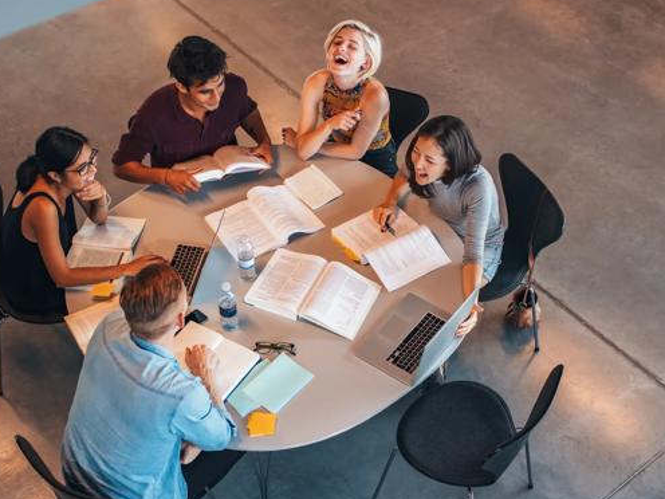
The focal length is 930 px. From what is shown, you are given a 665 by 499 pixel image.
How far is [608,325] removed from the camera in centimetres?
459

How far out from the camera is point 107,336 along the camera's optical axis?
117 inches

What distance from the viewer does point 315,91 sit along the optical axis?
4305 millimetres

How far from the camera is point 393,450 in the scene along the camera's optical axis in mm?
3699

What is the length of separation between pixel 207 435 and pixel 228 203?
49.9 inches

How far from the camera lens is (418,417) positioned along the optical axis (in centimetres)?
368

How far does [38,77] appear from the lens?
5.81 m

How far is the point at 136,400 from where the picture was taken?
290cm

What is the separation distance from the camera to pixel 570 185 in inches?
207

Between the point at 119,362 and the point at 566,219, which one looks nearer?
the point at 119,362

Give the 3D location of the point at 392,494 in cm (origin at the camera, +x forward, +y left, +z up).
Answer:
(396, -26, -105)

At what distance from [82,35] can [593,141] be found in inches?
130

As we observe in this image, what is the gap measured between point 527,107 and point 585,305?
1.55m

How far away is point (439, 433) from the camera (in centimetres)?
364

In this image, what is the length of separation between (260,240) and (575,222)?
202 cm

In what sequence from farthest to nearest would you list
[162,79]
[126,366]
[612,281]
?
[162,79]
[612,281]
[126,366]

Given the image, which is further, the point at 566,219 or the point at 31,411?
the point at 566,219

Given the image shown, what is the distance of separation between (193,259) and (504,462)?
4.75ft

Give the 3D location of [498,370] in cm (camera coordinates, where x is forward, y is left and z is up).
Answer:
(439, -79, -58)

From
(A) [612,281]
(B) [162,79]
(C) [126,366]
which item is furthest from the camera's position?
(B) [162,79]

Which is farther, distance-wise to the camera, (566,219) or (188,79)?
(566,219)

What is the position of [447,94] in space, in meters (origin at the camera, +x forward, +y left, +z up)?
(5.80, -0.71, 0.96)

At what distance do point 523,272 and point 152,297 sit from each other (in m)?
1.90
